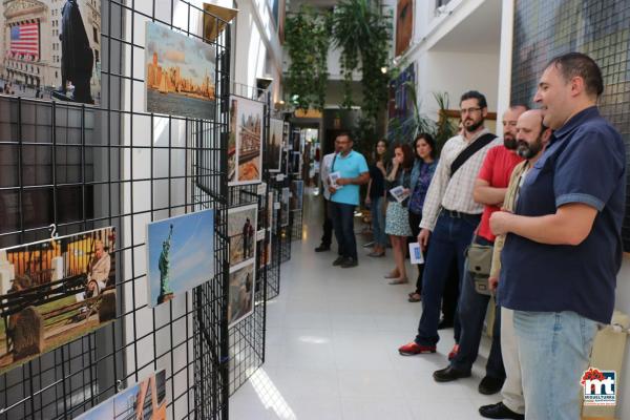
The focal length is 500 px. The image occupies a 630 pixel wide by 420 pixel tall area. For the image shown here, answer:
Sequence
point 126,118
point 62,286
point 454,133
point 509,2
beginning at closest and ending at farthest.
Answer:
point 62,286 → point 126,118 → point 509,2 → point 454,133

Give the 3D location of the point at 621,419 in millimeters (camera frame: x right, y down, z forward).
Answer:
(1399, 958, 2275)

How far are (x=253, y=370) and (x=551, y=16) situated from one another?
9.14ft

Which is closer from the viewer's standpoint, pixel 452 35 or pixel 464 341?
pixel 464 341

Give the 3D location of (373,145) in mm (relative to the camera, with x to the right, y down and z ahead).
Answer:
(1205, -1335, 10289)

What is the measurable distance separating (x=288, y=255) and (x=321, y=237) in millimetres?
1293

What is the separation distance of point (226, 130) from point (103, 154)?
18.0 inches

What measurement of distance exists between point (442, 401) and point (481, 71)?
5.26 meters

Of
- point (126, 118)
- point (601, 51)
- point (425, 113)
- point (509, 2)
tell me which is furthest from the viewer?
point (425, 113)

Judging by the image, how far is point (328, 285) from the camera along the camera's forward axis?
197 inches

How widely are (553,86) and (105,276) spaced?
148 centimetres

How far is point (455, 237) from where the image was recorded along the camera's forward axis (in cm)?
300

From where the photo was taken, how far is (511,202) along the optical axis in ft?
7.71

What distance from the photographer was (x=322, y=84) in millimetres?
10133

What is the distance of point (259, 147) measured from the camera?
275cm

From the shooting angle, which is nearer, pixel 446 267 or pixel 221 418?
pixel 221 418

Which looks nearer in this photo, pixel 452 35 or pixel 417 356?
pixel 417 356

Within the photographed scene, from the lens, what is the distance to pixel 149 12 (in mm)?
1892

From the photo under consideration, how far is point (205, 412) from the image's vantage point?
2051 millimetres

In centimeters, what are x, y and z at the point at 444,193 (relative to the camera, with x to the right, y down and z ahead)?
(82, -10, 313)

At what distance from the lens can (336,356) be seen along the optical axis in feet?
10.7

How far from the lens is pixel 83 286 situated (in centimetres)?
107

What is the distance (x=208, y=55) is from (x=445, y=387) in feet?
7.55
